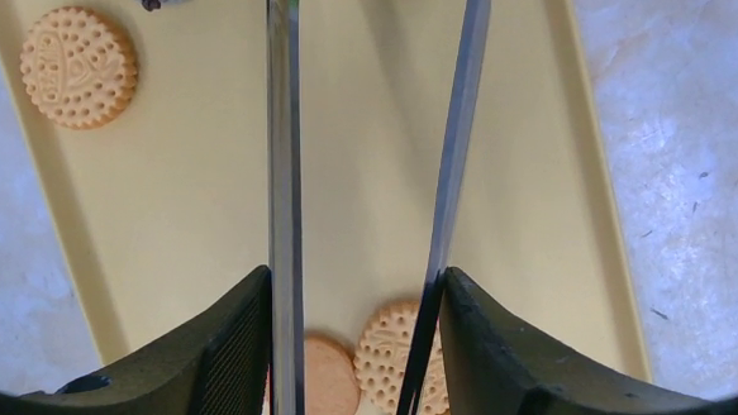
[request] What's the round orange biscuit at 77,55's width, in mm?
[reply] Approximately 49 millimetres
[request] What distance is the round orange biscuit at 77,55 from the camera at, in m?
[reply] Approximately 0.218 metres
